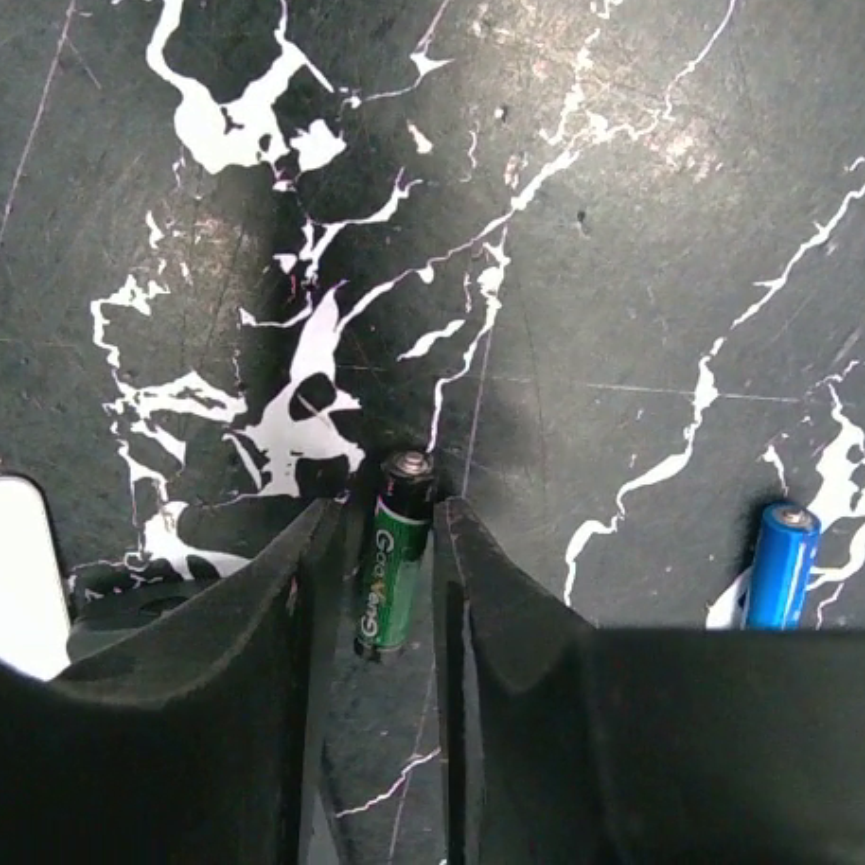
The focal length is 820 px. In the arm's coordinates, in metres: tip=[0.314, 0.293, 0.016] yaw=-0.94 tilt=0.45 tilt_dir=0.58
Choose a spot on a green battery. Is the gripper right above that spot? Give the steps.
Green battery: pixel (392, 547)
Where the gripper would land: (382, 516)
Error right in the image ≈ 0.002 m
Error up in the image ≈ -0.004 m
Image right, in the arm's axes = (cos(yaw), sin(yaw)) = (cos(-0.94), sin(-0.94)) = (0.590, -0.808)
Image up, in the arm's axes = (-sin(yaw), cos(yaw)) = (0.808, 0.590)
Move = error right × image right + error up × image up = 0.002 × (0.590, -0.808) + (-0.004) × (0.808, 0.590) = (-0.002, -0.004) m
New position = tip + move = (0.314, 0.293) + (-0.002, -0.004) = (0.312, 0.289) m
Distance to move = √((-0.002)² + (-0.004)²) = 0.004 m
Lined up (within 0.02 m)? 0.004 < 0.02, so yes
